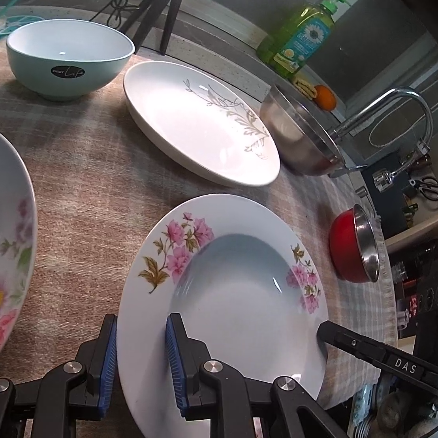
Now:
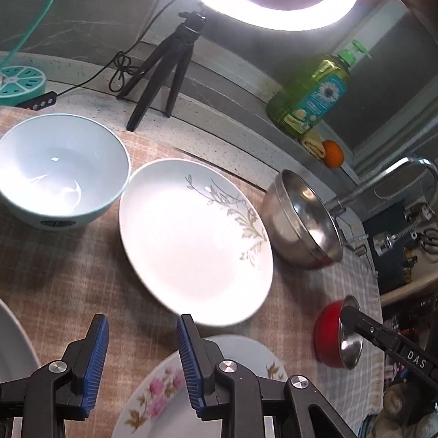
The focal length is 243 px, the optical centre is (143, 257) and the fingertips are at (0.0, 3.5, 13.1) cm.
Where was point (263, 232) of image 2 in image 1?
[264, 129]
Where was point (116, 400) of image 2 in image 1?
[124, 266]
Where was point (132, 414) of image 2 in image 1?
[148, 263]
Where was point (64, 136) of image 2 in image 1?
[72, 35]
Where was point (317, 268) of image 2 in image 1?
[324, 171]
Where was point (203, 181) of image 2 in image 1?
[200, 86]
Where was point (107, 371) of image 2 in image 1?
[112, 231]
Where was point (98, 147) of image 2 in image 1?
[103, 42]
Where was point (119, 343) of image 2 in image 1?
[125, 200]
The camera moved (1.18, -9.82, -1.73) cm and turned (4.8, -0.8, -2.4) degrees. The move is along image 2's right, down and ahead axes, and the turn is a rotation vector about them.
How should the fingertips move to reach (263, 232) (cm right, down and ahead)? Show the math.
Same point in image 1: (264, 129)
Lens distortion: too large to triangulate
Estimated depth ≈ 26.4 cm
Right of the camera ≈ 14.4 cm
Down from the camera ≈ -3.1 cm
Offset = (right, down, depth) - fingertips = (14.4, -3.1, 26.4) - (0.0, 3.5, 13.1) = (14.4, -6.6, 13.3) cm
Is that point where the fingertips would close? no
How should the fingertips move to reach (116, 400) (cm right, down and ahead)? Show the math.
Same point in image 1: (124, 266)
Lens distortion: too large to triangulate
Estimated depth ≈ 17.1 cm
Right of the camera ≈ -2.2 cm
Down from the camera ≈ 11.6 cm
Offset = (right, down, depth) - fingertips = (-2.2, 11.6, 17.1) - (0.0, 3.5, 13.1) = (-2.2, 8.1, 4.0) cm
Is that point where the fingertips would close? no
